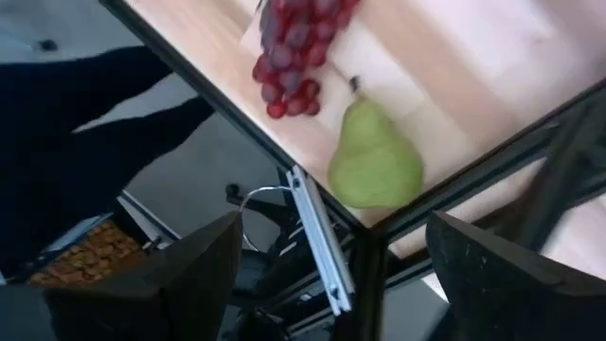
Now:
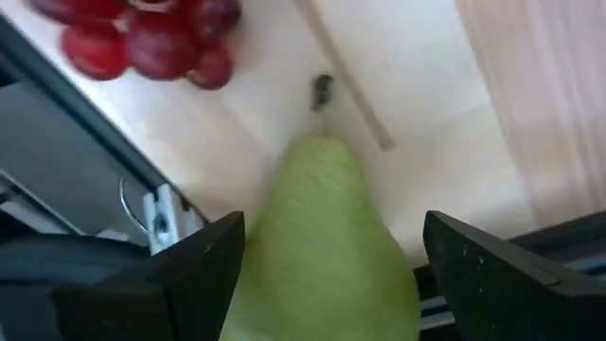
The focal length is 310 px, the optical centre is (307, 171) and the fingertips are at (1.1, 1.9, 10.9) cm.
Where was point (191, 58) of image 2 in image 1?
[305, 106]
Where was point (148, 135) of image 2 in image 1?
[288, 143]
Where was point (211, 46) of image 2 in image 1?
[312, 100]
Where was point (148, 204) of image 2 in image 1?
[288, 176]
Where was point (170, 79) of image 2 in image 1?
[298, 114]
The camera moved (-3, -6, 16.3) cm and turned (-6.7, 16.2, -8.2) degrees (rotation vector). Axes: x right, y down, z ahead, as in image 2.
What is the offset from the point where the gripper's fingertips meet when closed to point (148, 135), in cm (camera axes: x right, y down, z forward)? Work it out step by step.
Match in image 1: (288, 143)
Lens distortion: small
Corrected for the turn = (288, 143) rotated by (6.7, -16.2, 8.2) degrees = (202, 94)
Disparity in x = 202 - 148 = 54 px
Pixels from centre = 202 - 307 = -105 px
Depth = (focal length * move right - pixels from centre * move ahead) / disparity = (310 * (-3) - (-105) * 16.3) / 54 = (-930 - (-1711.5)) / 54 = 781.5 / 54 = 14.5 cm
Right of the camera = (x - centre x) * depth / focal length = (148 - 307) * 14.5 / 310 = -7.4 cm
Down from the camera = (y - centre y) * depth / focal length = (135 - 171) * 14.5 / 310 = -1.7 cm
From the fingertips = (right, down, depth) - fingertips = (-7.4, -1.7, 14.5) - (1.1, 1.9, 10.9) = (-8.5, -3.6, 3.6) cm
If I closed now, would that point be between the fingertips? no
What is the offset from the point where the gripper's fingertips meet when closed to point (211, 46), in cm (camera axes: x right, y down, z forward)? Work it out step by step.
Match in image 1: (312, 100)
Lens distortion: small
Corrected for the turn = (312, 100) rotated by (6.7, -16.2, 8.2) degrees = (235, 53)
Disparity in x = 235 - 211 = 24 px
Pixels from centre = 235 - 307 = -72 px
Depth = (focal length * move right - pixels from centre * move ahead) / disparity = (310 * (-3) - (-72) * 16.3) / 24 = (-930 - (-1173.6)) / 24 = 243.6 / 24 = 10.2 cm
Right of the camera = (x - centre x) * depth / focal length = (211 - 307) * 10.2 / 310 = -3.2 cm
Down from the camera = (y - centre y) * depth / focal length = (46 - 171) * 10.2 / 310 = -4.1 cm
From the fingertips = (right, down, depth) - fingertips = (-3.2, -4.1, 10.2) - (1.1, 1.9, 10.9) = (-4.3, -6.0, -0.7) cm
If I closed now, would that point be between the fingertips? no
